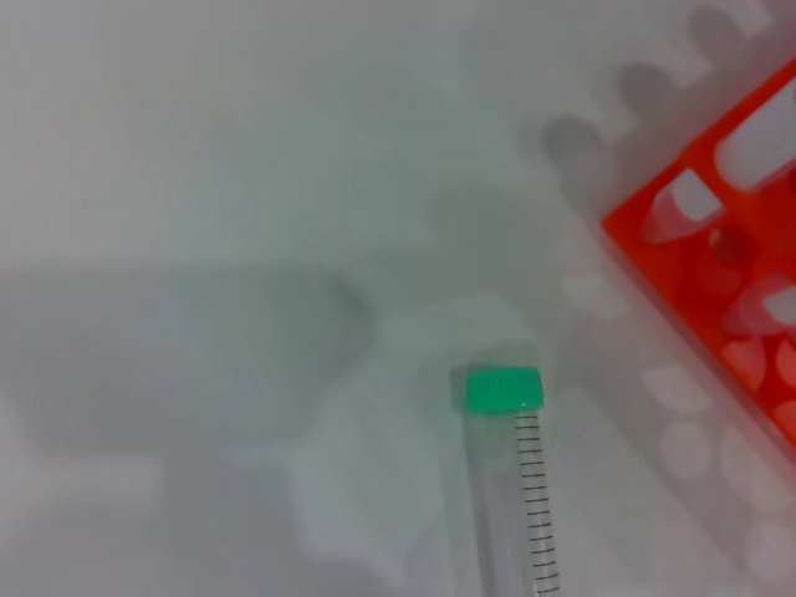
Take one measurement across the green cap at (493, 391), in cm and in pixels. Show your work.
Actual size ≈ 2.1 cm
Opposite edges: (465, 391), (542, 391)
Apparent size = 542 - 465 = 77 px
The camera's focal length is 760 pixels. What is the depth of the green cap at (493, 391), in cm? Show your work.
Depth = focal length · actual size / apparent size = 760 · 2.1 / 77 = 20.7 cm
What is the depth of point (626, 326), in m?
0.236
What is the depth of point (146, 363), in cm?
20.6
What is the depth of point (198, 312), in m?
0.212
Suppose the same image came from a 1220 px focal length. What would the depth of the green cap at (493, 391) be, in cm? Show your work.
Depth = focal length · actual size / apparent size = 1220 · 2.1 / 77 = 33.3 cm
